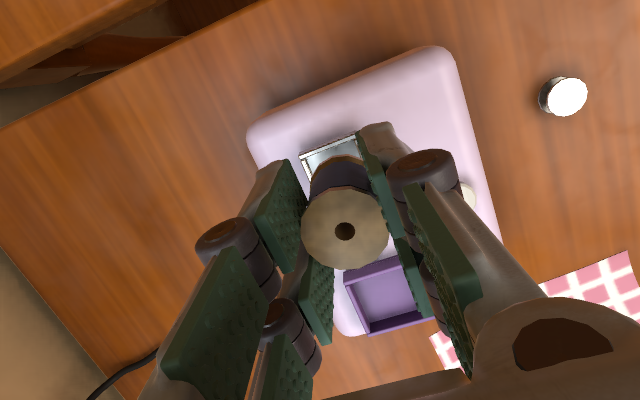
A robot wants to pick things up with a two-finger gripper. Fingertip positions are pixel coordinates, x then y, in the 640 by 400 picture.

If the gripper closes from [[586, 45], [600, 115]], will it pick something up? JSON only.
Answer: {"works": false, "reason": "slips"}

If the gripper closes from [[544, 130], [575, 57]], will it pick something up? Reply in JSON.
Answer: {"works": true}

